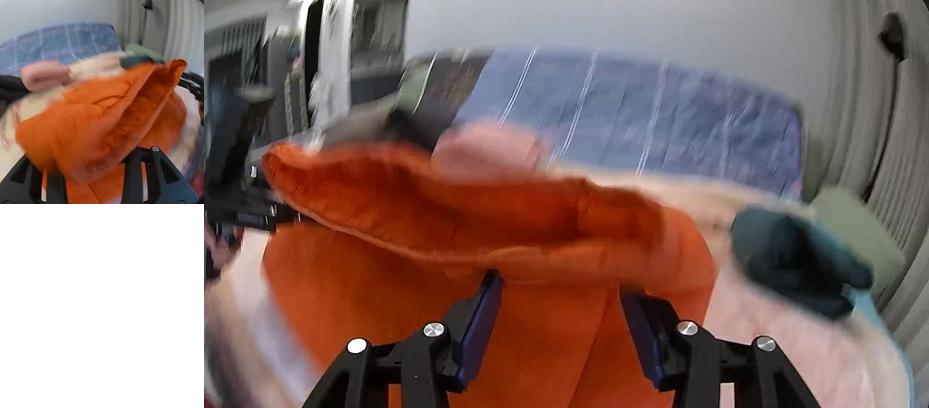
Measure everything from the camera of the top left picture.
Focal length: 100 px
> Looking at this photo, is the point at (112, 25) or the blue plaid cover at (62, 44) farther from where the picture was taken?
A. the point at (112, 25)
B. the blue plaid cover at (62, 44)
A
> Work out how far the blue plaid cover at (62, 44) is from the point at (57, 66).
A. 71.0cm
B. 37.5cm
A
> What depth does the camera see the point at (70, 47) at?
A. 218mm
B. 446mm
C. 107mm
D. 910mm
D
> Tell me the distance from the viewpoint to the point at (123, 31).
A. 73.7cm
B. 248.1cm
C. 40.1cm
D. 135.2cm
D
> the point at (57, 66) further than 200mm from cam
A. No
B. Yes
B
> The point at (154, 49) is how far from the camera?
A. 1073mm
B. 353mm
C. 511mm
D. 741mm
A
